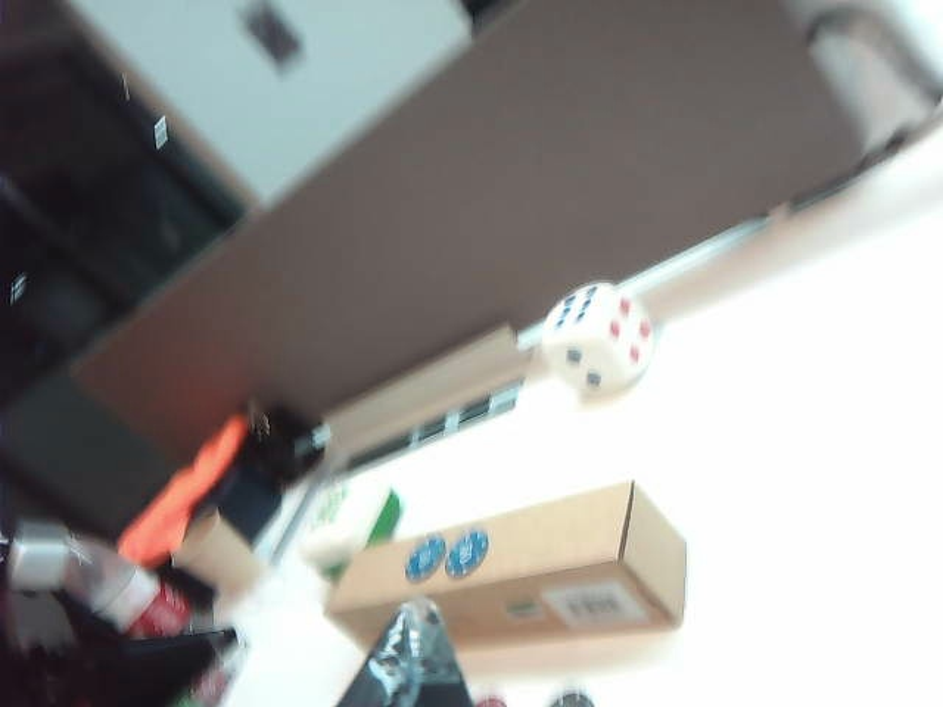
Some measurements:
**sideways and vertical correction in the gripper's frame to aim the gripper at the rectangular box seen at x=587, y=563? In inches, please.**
2.7 inches to the right and 9.4 inches down

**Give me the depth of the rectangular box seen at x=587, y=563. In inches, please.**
15.9 inches

